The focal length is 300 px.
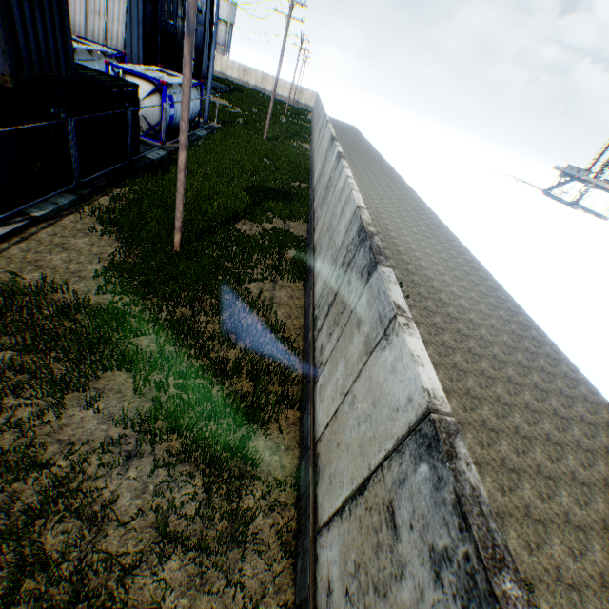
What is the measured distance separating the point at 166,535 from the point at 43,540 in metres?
1.48

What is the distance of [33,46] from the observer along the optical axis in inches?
311

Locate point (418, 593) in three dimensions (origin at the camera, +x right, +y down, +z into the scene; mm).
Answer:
(769, 1954, 2061)

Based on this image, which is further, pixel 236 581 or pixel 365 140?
pixel 365 140

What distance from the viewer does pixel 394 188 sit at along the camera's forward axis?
28516 millimetres

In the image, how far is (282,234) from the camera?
43.0 feet

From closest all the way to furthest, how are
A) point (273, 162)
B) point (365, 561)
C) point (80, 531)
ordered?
point (365, 561) < point (80, 531) < point (273, 162)

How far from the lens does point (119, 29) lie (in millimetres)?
24719

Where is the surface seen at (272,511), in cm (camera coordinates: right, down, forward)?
(-52, 336, 494)

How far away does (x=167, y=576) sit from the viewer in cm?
400

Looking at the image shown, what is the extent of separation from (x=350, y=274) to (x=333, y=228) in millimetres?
3099

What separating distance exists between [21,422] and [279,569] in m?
4.61

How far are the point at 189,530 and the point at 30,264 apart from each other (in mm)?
7362

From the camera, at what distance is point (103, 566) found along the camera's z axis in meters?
3.73

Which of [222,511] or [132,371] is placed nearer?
[222,511]

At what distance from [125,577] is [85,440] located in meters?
2.08

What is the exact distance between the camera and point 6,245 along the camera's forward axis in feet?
25.5

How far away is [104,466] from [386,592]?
438 centimetres

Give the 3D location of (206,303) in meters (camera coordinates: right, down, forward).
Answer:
(-2.63, -0.04, 8.12)

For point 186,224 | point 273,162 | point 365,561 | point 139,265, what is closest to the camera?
point 365,561

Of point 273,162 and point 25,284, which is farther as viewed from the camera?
point 273,162

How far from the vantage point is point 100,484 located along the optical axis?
4535 millimetres

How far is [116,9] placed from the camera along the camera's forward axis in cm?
2422
